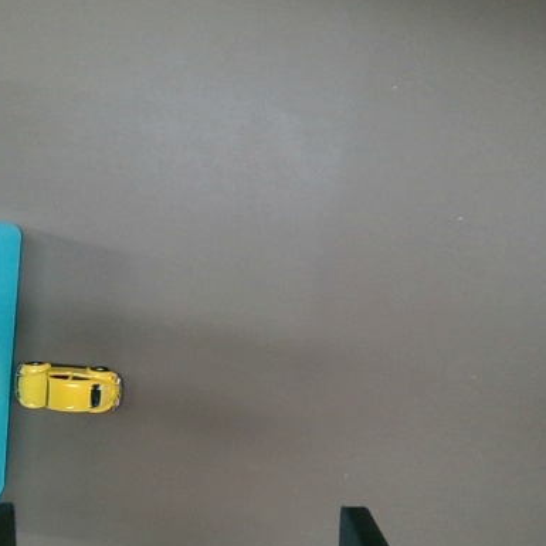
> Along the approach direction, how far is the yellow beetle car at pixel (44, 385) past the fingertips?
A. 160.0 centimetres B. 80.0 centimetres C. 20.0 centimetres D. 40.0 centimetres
D.
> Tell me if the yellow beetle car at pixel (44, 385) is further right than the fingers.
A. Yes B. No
B.
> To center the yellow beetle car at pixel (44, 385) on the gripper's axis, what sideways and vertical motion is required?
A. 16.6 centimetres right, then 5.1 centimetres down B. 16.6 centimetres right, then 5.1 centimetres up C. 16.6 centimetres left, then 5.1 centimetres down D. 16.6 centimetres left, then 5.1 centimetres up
C.
